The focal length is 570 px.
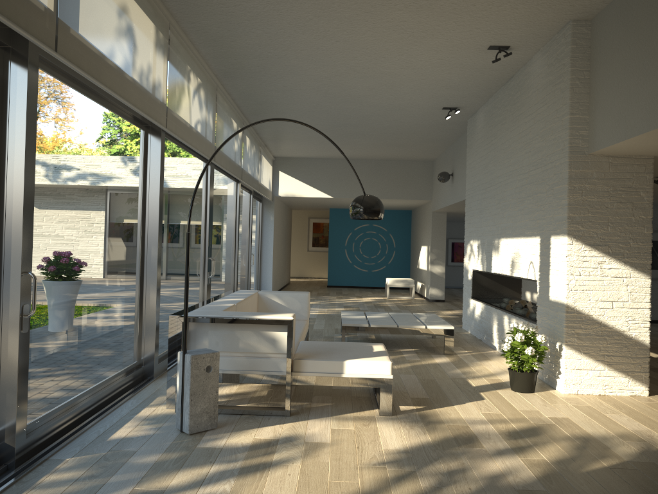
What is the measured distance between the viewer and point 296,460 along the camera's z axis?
119 inches

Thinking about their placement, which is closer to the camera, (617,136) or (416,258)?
(617,136)

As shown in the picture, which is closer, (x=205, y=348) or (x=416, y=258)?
(x=205, y=348)

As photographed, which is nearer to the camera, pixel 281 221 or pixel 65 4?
pixel 65 4

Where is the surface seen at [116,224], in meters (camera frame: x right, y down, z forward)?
(-1.56, -0.11, 4.18)

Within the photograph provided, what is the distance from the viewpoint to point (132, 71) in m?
3.98

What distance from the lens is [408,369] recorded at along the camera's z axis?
540 centimetres

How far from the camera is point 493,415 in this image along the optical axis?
13.0 feet

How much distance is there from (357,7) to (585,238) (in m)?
2.62

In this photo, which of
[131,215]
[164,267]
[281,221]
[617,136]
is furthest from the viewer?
[281,221]

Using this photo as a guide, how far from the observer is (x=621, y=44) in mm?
4140

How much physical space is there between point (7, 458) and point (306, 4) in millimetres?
3680

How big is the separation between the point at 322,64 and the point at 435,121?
10.1 ft

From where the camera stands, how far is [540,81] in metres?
5.35

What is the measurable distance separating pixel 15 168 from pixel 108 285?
1375 mm

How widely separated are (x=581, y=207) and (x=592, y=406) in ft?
5.12

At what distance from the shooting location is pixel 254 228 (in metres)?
11.7

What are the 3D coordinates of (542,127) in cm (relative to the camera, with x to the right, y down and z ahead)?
(197, -103, 525)

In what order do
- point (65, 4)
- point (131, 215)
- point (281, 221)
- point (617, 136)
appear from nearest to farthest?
point (65, 4) < point (617, 136) < point (131, 215) < point (281, 221)

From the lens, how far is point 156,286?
473cm

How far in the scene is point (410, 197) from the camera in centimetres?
1236

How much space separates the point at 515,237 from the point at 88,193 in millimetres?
4182

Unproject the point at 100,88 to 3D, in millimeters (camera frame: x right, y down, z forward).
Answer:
(-1499, -991, 3739)
